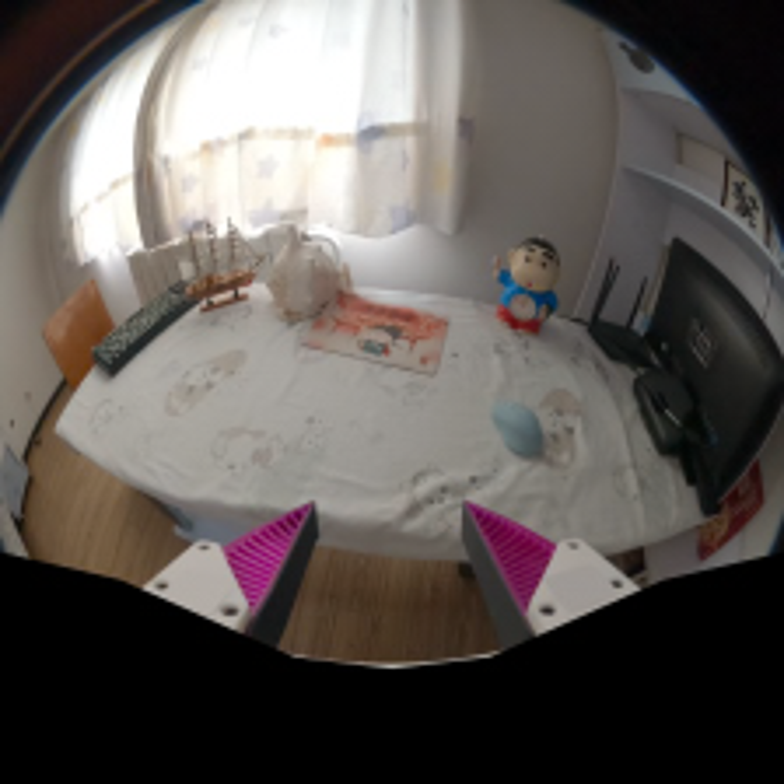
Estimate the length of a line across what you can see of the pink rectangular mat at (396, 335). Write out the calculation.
True span ≈ 26.1 cm
Edge pixels: (320, 318), (443, 346)
Apparent span = sqrt((443 - 320)^2 + (346 - 318)^2) = 126 px
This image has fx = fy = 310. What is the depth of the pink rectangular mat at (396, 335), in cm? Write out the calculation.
Distance = focal length * true span / apparent span = 310 * 26.1 / 126 = 64.2 cm
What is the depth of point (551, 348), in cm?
62.2
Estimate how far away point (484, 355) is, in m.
0.582
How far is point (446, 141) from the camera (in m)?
0.574
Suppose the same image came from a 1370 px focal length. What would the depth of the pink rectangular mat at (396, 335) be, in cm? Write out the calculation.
Distance = focal length * true span / apparent span = 1370 * 26.1 / 126 = 283.8 cm
